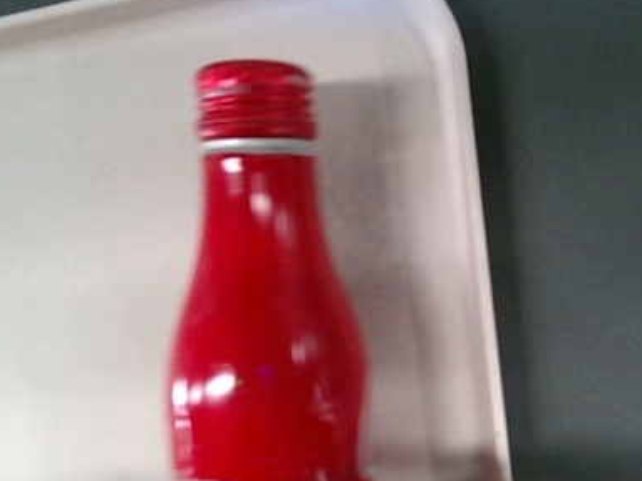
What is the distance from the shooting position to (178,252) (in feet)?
0.695

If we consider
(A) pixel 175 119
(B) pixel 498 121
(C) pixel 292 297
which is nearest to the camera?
(C) pixel 292 297

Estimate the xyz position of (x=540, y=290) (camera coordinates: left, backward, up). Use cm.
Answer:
(-6.3, -18.0, -1.4)

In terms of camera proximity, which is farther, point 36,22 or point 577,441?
point 36,22

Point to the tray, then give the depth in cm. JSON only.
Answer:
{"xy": [17, 230], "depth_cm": 22.9}

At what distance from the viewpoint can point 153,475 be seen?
0.712 ft

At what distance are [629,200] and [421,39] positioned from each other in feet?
0.243

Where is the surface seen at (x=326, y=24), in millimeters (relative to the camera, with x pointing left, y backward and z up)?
(-2, -195, 63)

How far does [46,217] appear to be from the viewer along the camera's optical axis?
0.739 ft

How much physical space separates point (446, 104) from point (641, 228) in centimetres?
6.5

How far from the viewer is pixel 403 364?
0.626ft

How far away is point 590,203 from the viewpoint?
6.89 inches

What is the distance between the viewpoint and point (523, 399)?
0.182m

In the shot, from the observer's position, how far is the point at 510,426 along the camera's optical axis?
0.601ft

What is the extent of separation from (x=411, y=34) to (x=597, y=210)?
7.3 cm

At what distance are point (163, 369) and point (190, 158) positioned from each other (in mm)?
69

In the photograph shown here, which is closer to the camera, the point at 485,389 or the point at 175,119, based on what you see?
the point at 485,389

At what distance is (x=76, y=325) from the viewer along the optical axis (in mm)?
224

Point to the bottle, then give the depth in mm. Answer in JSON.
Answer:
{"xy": [267, 396], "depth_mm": 154}
